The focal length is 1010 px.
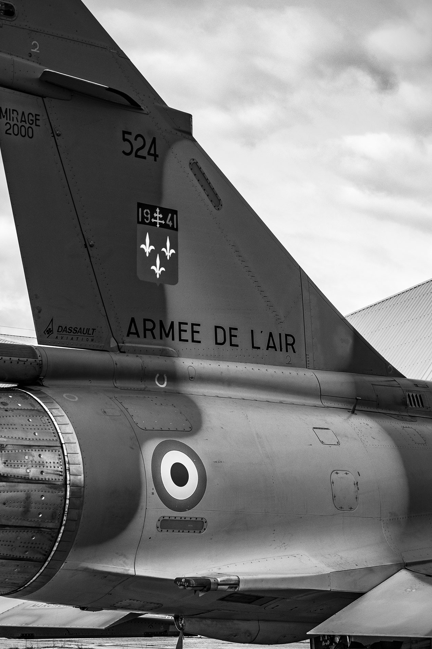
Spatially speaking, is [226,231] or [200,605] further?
[226,231]

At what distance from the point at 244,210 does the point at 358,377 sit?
59.8 inches

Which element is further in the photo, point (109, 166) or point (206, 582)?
point (109, 166)

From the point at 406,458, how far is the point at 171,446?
1967 millimetres

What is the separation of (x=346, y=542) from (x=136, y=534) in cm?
158

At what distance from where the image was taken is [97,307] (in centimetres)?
665

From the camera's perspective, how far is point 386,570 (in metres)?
6.73

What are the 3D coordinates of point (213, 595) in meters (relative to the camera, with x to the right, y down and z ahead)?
(-0.02, 1.61, 5.98)

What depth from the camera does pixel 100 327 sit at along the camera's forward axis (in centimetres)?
664

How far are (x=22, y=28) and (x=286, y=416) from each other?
10.4ft

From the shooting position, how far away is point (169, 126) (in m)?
7.31

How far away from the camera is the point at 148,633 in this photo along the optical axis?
330 inches

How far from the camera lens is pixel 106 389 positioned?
6.29 m

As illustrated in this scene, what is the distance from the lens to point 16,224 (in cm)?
649

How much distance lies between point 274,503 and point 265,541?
24cm

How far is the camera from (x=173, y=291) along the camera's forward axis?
23.0ft

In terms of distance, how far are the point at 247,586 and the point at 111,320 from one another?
194 cm

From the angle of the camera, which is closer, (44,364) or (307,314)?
(44,364)

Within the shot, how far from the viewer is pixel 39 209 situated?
21.6 ft

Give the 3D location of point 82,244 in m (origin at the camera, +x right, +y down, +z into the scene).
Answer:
(-0.89, -0.53, 6.67)

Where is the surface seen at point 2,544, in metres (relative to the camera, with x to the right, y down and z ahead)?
(-1.17, 1.21, 5.47)
